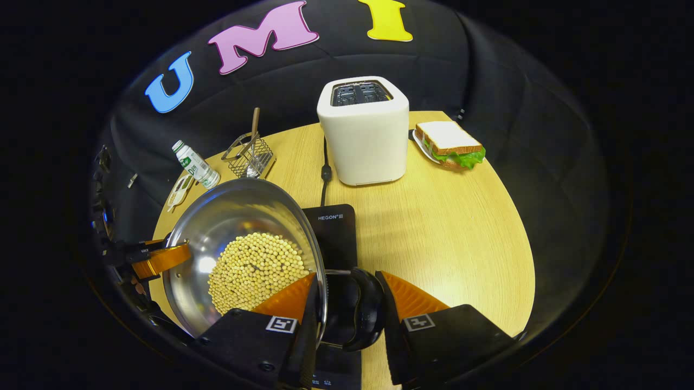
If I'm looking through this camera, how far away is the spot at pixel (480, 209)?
23.3 centimetres.
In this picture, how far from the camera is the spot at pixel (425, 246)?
22.5 centimetres.
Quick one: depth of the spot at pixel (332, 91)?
25.2 centimetres.
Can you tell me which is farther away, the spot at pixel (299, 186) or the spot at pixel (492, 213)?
The spot at pixel (299, 186).
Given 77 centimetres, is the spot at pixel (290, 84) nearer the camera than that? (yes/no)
Yes.
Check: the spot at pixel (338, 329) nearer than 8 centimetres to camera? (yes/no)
No.
